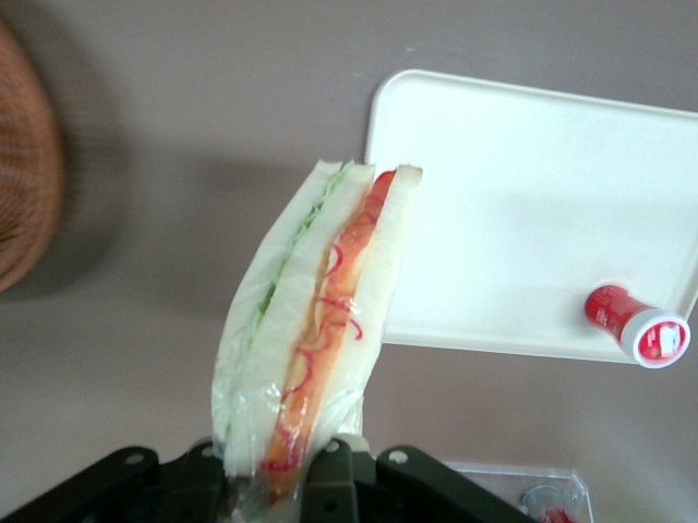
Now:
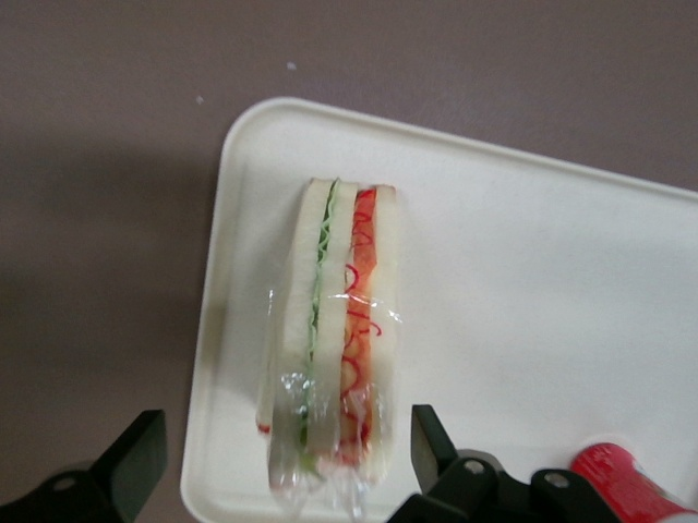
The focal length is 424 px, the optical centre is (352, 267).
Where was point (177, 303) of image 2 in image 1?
hidden
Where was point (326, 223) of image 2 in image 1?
moved
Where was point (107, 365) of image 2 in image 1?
hidden
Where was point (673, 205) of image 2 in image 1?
[652, 118]
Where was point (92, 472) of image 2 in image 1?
on the gripper
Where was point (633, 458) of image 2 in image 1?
[628, 290]
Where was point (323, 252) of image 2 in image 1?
moved
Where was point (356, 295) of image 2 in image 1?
moved
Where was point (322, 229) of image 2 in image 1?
moved
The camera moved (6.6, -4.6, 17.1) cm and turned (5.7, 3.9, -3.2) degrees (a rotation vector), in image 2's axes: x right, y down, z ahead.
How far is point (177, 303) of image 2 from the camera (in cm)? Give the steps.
Match in image 1: hidden, so can't triangulate
Estimated depth ≈ 24.2 cm
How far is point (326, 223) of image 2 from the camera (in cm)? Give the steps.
Match in image 1: it moved, so can't triangulate
Estimated depth ≈ 20.4 cm
